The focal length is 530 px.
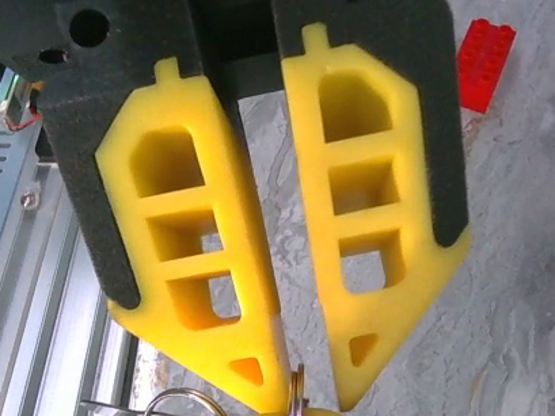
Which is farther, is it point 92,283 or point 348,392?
point 92,283

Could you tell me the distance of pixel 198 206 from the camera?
8.5cm

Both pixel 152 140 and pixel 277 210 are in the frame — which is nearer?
pixel 152 140

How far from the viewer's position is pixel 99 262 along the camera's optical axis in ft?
0.282

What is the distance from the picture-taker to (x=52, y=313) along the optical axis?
30.1cm

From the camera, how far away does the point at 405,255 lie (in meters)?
0.086

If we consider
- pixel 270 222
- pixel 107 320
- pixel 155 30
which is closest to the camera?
pixel 155 30

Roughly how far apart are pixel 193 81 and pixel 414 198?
3.9 centimetres

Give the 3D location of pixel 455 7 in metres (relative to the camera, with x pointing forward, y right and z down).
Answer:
(0.413, 0.137, -0.154)

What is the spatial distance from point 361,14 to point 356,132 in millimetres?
21

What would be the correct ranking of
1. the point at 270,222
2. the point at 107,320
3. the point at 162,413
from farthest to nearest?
the point at 270,222
the point at 107,320
the point at 162,413

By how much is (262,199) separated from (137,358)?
0.390 ft

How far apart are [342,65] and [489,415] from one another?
0.239 meters

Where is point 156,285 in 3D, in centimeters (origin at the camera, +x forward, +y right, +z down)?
(8.7, -2.0, 1.3)

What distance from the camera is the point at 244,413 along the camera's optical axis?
0.265 m

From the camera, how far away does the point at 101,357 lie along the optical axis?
0.939 ft

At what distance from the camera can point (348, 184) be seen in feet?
0.288

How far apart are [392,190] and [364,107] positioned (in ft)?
0.047

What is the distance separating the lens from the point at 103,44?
0.083m

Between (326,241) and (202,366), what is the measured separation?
0.099 ft

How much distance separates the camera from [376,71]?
0.265 ft

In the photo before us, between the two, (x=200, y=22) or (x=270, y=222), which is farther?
(x=270, y=222)

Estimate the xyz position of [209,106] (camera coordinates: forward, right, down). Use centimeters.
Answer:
(8.2, -1.0, -1.5)
